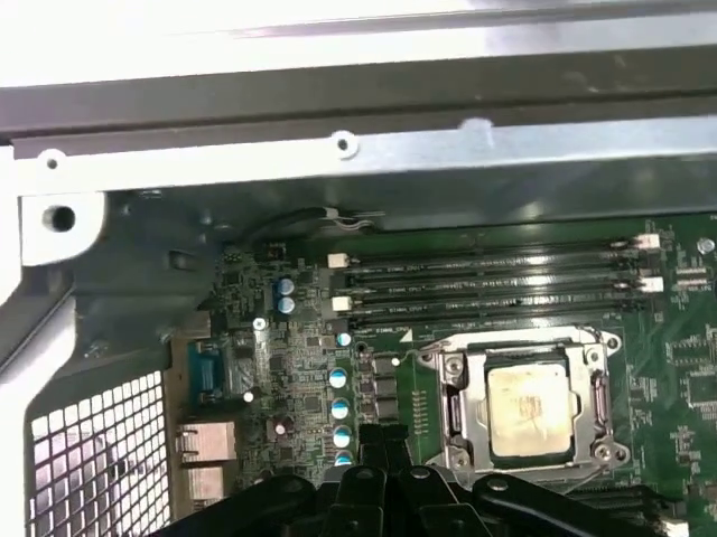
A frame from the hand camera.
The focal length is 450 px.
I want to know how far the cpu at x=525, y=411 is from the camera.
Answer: 21.3 cm
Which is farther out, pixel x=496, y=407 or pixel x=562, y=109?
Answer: Pixel x=496, y=407
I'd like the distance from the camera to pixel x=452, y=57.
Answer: 7.5 cm
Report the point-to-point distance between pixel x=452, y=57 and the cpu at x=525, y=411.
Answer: 18.4 cm
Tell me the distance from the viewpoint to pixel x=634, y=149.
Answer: 7.6 cm
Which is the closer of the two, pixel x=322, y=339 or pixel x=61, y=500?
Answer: Pixel x=61, y=500
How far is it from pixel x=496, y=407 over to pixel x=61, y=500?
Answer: 17.5 cm
